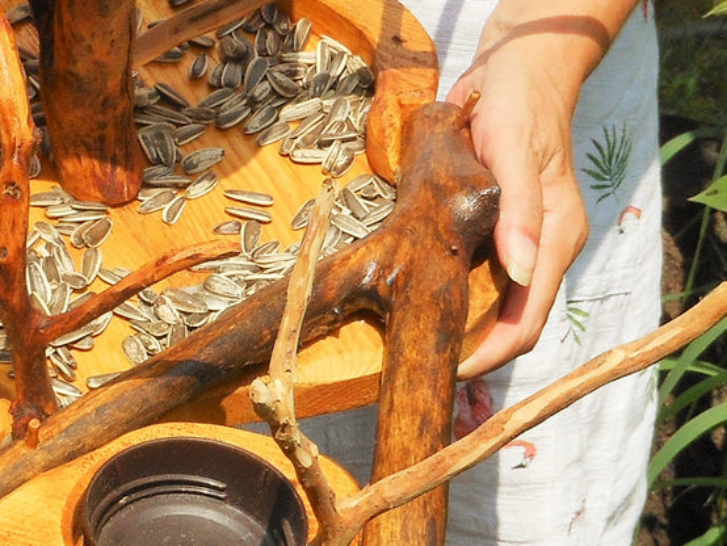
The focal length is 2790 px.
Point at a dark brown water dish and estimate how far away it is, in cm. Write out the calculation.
Position in the image: (192, 526)
Edge pixels: (79, 513), (306, 541)
Span in the image = sqrt((306 - 79)^2 + (541 - 513)^2) = 229 px
Physical span ≈ 9.8 cm
Depth = focal length * physical span / span in the image = 2790 * 9.8 / 229 = 119.4 cm
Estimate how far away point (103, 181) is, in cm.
137.2
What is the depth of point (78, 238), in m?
1.356
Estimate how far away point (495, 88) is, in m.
1.401
